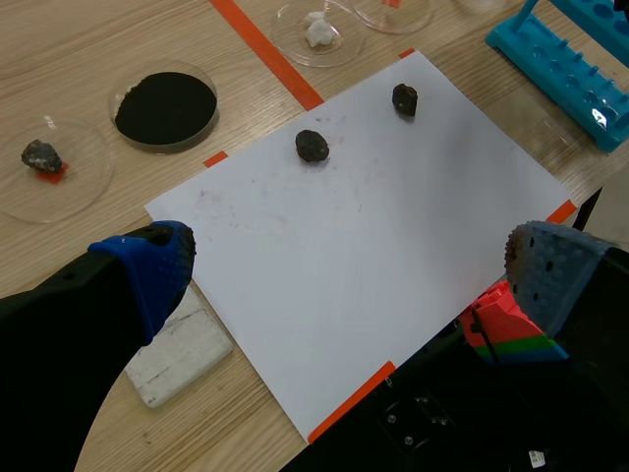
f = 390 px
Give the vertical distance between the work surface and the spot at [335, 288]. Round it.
0 in

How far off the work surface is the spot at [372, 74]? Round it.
0 in

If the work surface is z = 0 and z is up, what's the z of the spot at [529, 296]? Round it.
7 in

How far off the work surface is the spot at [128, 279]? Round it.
8 in

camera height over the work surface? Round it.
11 in

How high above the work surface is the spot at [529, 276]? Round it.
8 in

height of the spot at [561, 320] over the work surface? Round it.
8 in

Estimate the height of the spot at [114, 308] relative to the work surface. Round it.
8 in

